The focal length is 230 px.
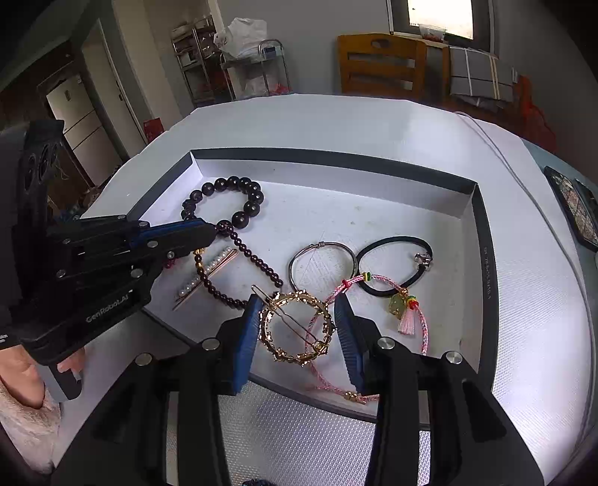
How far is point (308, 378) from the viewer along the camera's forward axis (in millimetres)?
114

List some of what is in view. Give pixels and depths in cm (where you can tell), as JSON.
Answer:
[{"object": "pink cord bracelet", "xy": [374, 299]}, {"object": "silver bangle", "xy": [322, 258]}, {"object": "black cord bracelet", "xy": [394, 267]}, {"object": "round gold hair clip", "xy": [297, 325], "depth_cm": 13.5}, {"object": "pearl hair pin", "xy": [218, 262], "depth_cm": 17.2}]

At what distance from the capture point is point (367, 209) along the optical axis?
7.27 inches

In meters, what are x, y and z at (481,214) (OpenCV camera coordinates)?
(0.130, -0.022, 0.123)

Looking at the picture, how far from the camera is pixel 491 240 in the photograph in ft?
0.337

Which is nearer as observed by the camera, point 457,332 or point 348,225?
point 457,332

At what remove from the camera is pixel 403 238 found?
0.517 feet

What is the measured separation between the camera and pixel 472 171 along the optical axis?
0.202 m

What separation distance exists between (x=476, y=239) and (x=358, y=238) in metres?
0.090

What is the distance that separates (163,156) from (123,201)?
0.391ft

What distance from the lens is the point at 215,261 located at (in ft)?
0.563

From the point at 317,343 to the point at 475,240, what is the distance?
0.127 meters

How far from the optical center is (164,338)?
0.141m

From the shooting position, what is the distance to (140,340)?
14.1cm

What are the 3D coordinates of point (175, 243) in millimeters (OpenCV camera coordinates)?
(-76, -1, 131)

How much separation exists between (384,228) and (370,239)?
0.016m

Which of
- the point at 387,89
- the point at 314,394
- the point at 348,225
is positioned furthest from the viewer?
the point at 387,89

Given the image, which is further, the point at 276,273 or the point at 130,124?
the point at 130,124
